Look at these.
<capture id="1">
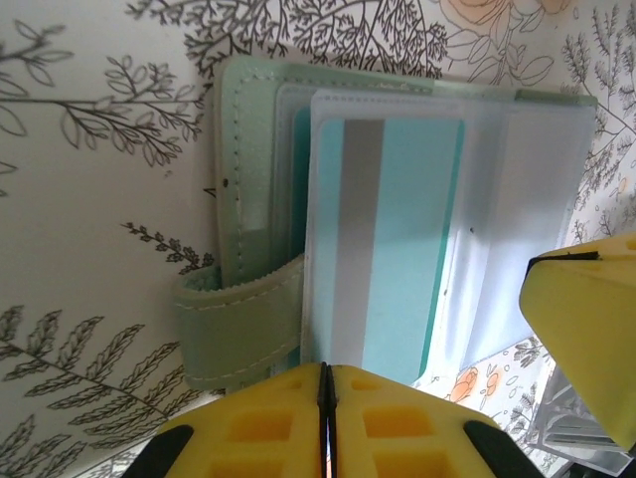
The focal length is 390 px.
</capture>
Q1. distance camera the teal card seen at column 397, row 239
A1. 10.1 cm

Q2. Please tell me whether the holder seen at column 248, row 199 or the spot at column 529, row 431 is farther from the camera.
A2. the spot at column 529, row 431

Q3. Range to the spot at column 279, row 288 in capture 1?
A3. 8.2 cm

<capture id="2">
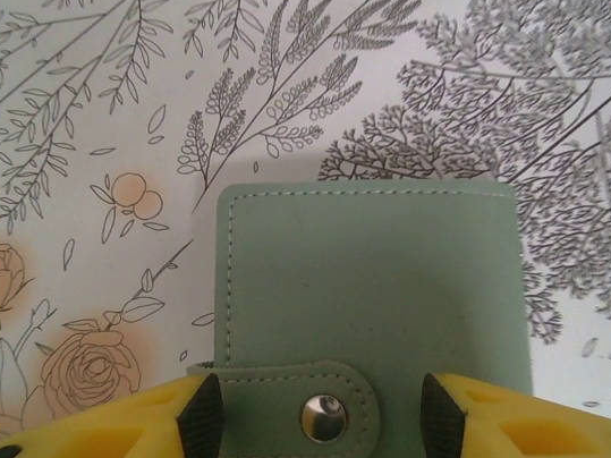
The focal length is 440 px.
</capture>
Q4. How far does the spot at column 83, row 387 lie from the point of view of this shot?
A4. 11.9 cm

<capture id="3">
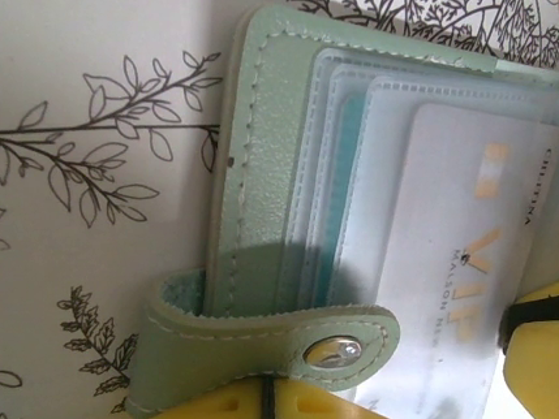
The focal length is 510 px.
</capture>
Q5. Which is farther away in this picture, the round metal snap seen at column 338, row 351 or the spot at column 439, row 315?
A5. the spot at column 439, row 315

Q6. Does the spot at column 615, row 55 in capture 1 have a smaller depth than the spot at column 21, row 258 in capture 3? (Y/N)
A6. N

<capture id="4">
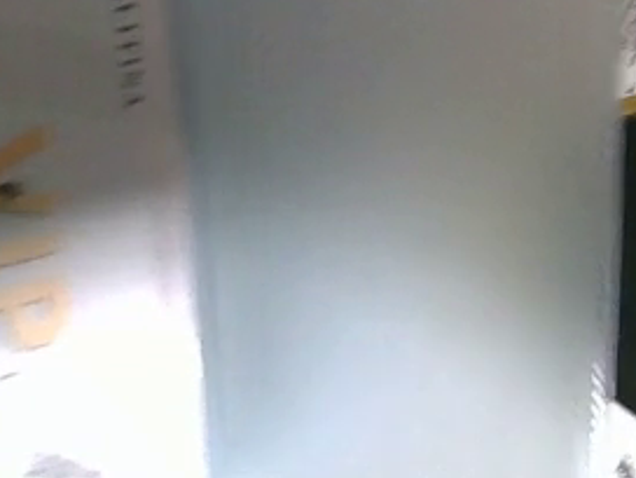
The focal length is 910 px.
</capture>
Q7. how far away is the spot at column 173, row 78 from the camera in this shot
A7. 11.6 cm

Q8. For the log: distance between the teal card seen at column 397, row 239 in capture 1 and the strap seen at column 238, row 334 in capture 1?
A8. 4.7 cm

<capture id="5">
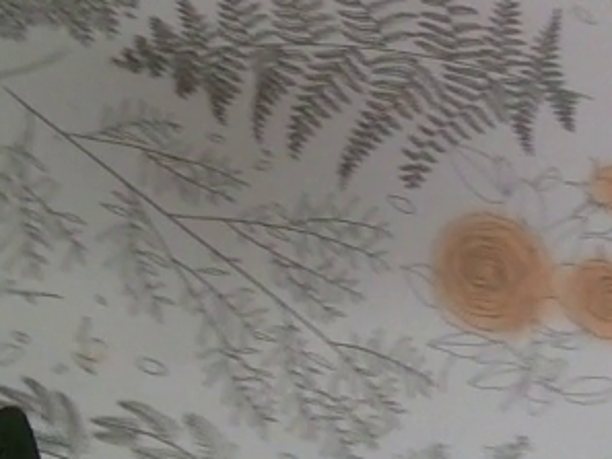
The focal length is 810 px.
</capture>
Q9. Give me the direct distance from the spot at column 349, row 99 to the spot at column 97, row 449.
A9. 13.0 cm

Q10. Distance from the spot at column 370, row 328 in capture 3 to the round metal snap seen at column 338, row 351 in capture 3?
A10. 0.7 cm

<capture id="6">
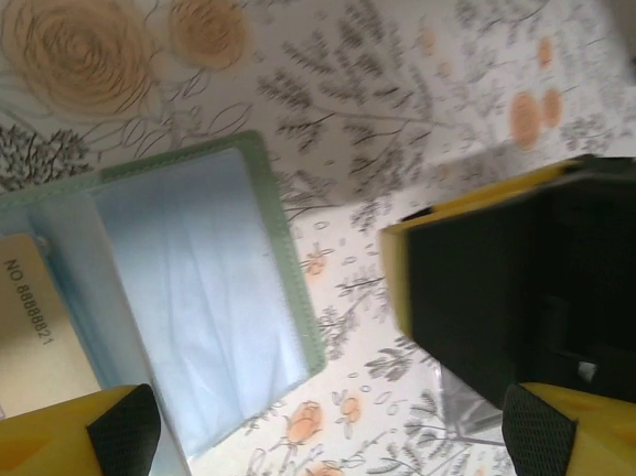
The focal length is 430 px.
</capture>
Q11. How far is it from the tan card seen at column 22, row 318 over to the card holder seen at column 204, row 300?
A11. 5.2 cm

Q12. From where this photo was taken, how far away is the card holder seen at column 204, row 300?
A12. 14.8 cm

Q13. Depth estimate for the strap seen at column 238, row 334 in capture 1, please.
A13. 7.9 cm

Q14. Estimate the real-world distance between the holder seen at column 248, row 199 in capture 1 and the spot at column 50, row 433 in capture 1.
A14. 6.0 cm

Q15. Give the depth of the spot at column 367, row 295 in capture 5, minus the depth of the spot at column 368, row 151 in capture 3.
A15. 16.4 cm

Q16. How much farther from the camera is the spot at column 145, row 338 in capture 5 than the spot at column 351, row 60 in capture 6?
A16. 5.1 cm

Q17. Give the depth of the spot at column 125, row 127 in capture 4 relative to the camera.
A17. 11.3 cm

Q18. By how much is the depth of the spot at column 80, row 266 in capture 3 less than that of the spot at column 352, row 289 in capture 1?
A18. 2.2 cm

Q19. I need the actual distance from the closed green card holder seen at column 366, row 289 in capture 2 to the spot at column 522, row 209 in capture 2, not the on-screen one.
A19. 5.4 cm

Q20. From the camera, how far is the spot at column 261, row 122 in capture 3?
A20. 7.7 cm

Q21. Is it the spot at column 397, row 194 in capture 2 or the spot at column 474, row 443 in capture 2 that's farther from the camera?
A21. the spot at column 397, row 194 in capture 2

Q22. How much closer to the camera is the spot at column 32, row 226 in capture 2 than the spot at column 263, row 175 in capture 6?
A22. 3.0 cm

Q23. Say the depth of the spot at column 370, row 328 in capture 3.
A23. 8.6 cm

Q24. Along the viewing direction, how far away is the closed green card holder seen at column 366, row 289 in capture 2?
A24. 10.0 cm

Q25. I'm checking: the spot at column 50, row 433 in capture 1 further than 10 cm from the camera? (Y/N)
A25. N

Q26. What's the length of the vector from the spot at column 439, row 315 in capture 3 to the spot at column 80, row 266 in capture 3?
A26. 7.6 cm

